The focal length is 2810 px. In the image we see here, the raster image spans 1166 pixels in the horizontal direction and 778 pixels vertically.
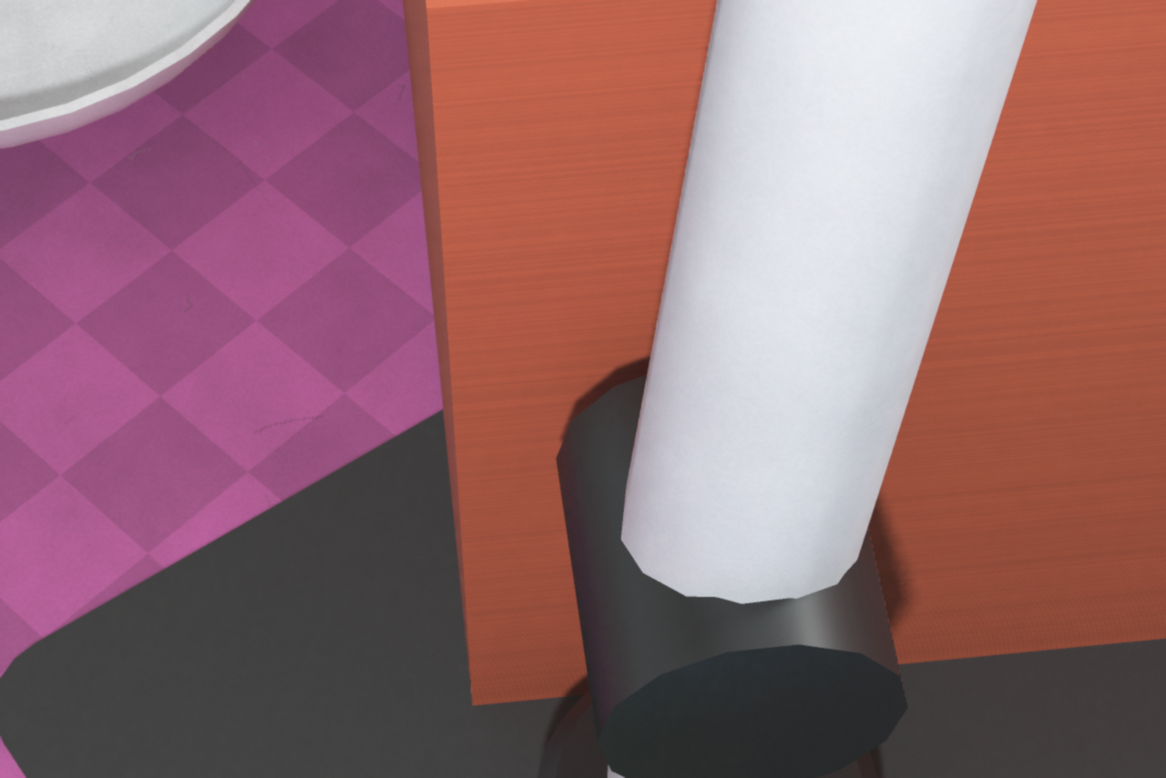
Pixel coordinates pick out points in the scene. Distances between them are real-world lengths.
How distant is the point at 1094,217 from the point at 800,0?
153mm

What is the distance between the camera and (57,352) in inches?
25.96

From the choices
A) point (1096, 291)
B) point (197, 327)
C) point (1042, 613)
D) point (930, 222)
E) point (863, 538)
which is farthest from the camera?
point (197, 327)

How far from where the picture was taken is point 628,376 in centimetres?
50.9

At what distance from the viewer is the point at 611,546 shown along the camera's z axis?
0.472 m

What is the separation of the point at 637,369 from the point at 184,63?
0.642 ft

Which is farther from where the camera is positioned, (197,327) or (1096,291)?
(197,327)

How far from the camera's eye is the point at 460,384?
505 millimetres

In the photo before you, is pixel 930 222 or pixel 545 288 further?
pixel 545 288

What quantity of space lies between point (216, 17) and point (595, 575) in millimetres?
265

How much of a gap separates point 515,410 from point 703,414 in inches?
3.88

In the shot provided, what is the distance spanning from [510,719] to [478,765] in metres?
0.013

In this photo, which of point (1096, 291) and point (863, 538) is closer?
point (863, 538)

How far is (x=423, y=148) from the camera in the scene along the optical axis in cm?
59.3

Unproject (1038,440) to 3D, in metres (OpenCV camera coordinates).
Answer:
(0.088, 0.010, 0.542)

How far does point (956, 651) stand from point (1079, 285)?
0.131 meters

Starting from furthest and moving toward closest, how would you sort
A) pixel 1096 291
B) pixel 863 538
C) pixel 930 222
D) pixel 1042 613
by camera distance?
pixel 1042 613 → pixel 1096 291 → pixel 863 538 → pixel 930 222

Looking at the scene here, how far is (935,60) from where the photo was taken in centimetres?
34.9

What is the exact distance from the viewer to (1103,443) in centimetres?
54.5

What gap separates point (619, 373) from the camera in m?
0.508

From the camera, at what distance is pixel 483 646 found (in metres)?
0.584

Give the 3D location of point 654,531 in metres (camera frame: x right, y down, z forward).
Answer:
(0.012, 0.023, 0.452)

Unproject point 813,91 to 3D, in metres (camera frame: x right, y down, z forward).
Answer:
(0.029, -0.038, 0.356)
